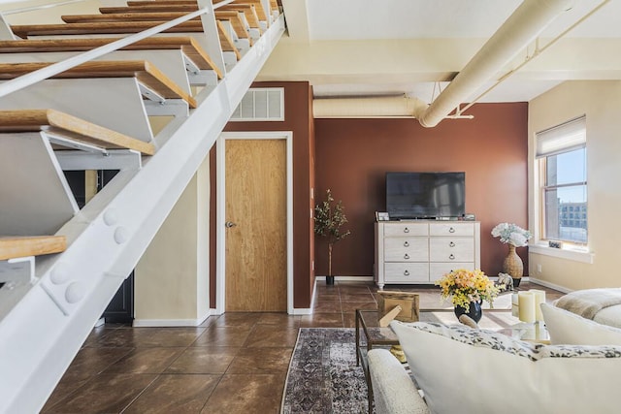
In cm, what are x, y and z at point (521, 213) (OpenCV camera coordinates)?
(351, 11, 559)

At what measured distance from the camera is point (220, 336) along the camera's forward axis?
323 centimetres

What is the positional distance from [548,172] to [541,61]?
2438 mm

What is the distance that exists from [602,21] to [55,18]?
5104mm

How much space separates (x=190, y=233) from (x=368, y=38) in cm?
282

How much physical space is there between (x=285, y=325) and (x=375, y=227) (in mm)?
2547

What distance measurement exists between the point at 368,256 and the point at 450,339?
501 cm

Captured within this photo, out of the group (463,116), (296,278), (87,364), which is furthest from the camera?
(463,116)

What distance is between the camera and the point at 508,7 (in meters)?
3.00

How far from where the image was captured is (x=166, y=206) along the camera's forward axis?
3.61 feet

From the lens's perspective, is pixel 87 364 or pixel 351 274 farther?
pixel 351 274

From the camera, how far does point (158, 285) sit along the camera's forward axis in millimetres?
3590

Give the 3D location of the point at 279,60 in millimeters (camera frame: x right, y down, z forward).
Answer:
(-334, -1603, 3680)

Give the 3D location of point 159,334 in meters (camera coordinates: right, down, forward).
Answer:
(-1.50, 1.26, 3.34)

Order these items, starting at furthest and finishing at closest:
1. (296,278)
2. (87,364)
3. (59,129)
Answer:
(296,278) > (87,364) > (59,129)

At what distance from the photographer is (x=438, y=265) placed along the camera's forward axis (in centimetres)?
516

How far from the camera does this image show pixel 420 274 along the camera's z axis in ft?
17.0

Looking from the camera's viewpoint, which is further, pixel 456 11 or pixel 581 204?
pixel 581 204

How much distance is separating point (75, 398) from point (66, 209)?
2107mm

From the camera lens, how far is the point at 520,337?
79.0 inches

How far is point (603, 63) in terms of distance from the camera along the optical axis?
349cm

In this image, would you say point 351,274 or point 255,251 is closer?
point 255,251

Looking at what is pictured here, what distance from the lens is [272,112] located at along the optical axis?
3967 millimetres
